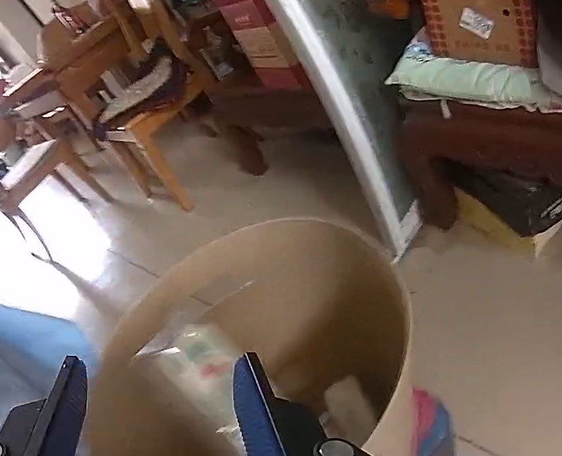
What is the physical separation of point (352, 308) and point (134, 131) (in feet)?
4.726

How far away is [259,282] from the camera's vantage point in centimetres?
33.6

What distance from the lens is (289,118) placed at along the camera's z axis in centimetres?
130.9

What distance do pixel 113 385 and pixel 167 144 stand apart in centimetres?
225.9

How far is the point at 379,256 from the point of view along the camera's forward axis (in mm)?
242

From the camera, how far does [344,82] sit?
864 mm

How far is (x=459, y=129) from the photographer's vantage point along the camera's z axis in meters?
0.816

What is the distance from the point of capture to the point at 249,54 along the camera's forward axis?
120.4 centimetres

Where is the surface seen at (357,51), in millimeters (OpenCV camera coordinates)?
(175, -363, 880)

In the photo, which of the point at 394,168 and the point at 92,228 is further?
the point at 92,228

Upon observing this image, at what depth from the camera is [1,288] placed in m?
2.199

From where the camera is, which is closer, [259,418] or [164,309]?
[259,418]

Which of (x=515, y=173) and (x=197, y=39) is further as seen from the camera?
(x=197, y=39)

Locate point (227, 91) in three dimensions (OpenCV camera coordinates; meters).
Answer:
(-0.165, -0.471, 1.484)

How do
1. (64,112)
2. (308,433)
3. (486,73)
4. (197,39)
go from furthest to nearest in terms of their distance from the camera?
(64,112) > (197,39) > (486,73) > (308,433)

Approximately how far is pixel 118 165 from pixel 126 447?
2538 millimetres

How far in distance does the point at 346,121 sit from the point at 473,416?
0.616 metres

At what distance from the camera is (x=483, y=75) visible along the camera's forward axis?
29.69 inches

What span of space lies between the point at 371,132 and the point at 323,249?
706mm

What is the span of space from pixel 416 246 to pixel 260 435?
1.071 metres

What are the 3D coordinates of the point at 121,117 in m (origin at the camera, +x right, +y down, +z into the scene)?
(-0.594, -0.438, 1.610)

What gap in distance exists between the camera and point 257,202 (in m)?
1.615

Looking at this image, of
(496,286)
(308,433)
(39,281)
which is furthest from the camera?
(39,281)
